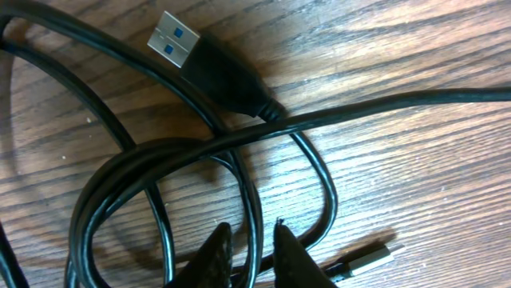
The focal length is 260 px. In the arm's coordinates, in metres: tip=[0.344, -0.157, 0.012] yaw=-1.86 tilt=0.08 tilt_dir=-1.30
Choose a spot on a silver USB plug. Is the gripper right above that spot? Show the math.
Silver USB plug: pixel (174, 38)
Where the gripper would land: (251, 211)
Gap right in the image ≈ -0.025 m
Gap up in the image ≈ 0.067 m
Image right, in the arm's axes = (cos(yaw), sin(yaw)) = (cos(-1.86), sin(-1.86)) = (-0.285, -0.958)
Image up, in the arm's axes = (-sin(yaw), cos(yaw)) = (0.958, -0.285)
Move = gap right × image right + gap up × image up = -0.025 × (-0.285, -0.958) + 0.067 × (0.958, -0.285) = (0.071, 0.005) m
New position = tip + move = (0.344, -0.157) + (0.071, 0.005) = (0.415, -0.152) m
Distance to move = √(0.071² + 0.005²) = 0.071 m
Lined up (within 0.02 m)? 0.071 ≥ 0.02, so no
